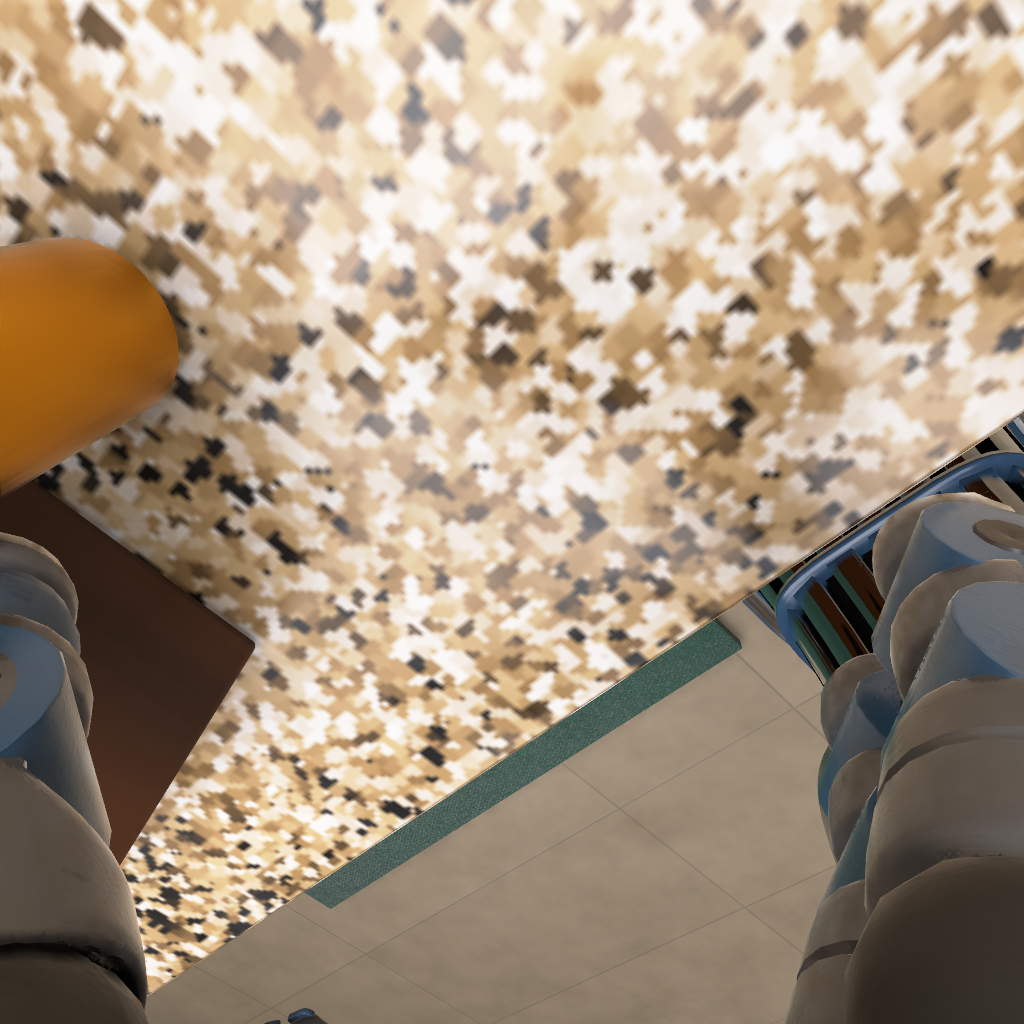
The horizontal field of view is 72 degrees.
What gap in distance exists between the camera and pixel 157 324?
134 mm

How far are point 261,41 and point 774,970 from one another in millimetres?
2194

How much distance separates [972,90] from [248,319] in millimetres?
131

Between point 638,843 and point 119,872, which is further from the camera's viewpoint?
point 638,843

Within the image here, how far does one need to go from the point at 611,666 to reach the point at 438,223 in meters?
0.107

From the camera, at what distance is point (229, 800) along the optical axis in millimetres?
207

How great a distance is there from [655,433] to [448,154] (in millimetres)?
64

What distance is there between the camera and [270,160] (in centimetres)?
12.4

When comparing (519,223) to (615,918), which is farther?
(615,918)

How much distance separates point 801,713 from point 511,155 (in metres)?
1.450

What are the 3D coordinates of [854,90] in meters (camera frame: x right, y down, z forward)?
(0.055, -0.067, 0.112)

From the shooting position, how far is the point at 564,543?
0.156 m

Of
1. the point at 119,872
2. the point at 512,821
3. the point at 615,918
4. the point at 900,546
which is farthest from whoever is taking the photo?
the point at 615,918

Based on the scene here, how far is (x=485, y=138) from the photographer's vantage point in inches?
4.71

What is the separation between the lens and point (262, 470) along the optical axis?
154mm

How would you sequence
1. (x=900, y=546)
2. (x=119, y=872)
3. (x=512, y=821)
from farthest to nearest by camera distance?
(x=512, y=821), (x=900, y=546), (x=119, y=872)

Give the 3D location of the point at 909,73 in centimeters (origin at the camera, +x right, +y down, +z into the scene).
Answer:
(6.3, -6.9, 11.1)

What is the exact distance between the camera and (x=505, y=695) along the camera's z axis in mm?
179

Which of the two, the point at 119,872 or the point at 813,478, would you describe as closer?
the point at 119,872

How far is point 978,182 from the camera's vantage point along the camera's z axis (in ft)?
0.383

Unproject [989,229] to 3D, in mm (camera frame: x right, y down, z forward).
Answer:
(82, -48, 120)

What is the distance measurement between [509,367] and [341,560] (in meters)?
0.061

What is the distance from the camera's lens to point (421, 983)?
1.938 metres
